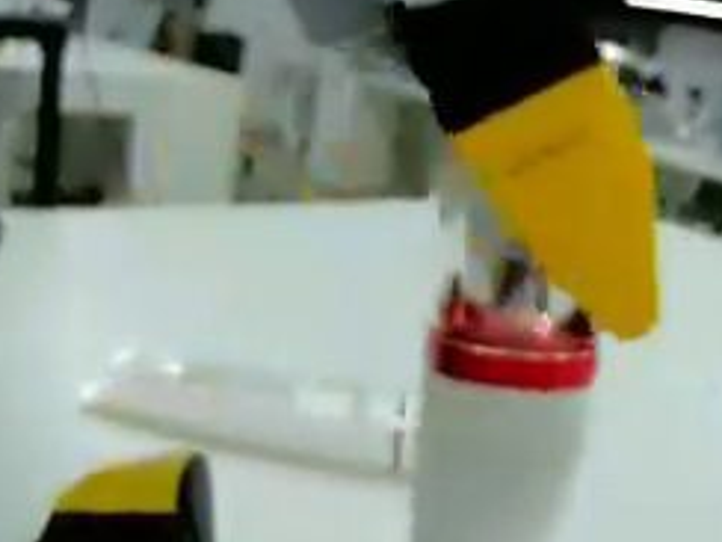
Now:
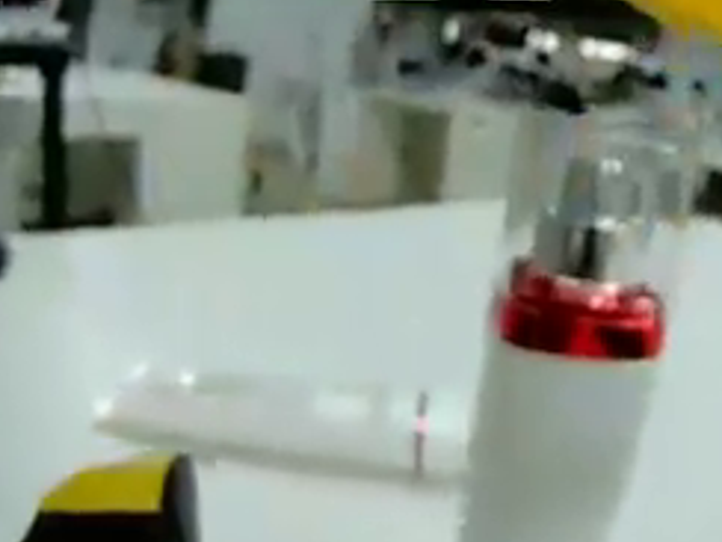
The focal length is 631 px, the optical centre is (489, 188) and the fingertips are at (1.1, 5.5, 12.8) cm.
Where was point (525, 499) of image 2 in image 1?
[470, 510]
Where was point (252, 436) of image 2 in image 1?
[239, 430]
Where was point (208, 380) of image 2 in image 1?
[195, 370]
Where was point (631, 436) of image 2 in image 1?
[571, 458]
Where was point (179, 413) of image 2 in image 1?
[167, 402]
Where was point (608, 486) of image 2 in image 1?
[550, 502]
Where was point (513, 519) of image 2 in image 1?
[460, 528]
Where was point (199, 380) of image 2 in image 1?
[187, 369]
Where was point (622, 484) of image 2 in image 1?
[564, 501]
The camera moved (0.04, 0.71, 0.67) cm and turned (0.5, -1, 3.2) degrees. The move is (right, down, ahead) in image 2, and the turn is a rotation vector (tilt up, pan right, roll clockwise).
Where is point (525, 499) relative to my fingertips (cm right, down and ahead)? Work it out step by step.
In image 1: (470, 510)
Lens distortion: too large to triangulate
Depth ≈ 13.4 cm
Right of the camera ≈ 0.8 cm
Down from the camera ≈ 7.2 cm
Offset = (right, down, depth) - fingertips = (0.8, 7.2, 13.4) - (1.1, 5.5, 12.8) = (-0.3, 1.7, 0.6) cm
Between the fingers? maybe
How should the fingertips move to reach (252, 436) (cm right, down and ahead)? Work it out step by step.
In image 1: (239, 430)
Lens distortion: too large to triangulate
Depth ≈ 24.5 cm
Right of the camera ≈ -10.2 cm
Down from the camera ≈ 10.8 cm
Offset = (right, down, depth) - fingertips = (-10.2, 10.8, 24.5) - (1.1, 5.5, 12.8) = (-11.3, 5.3, 11.7) cm
Between the fingers? no
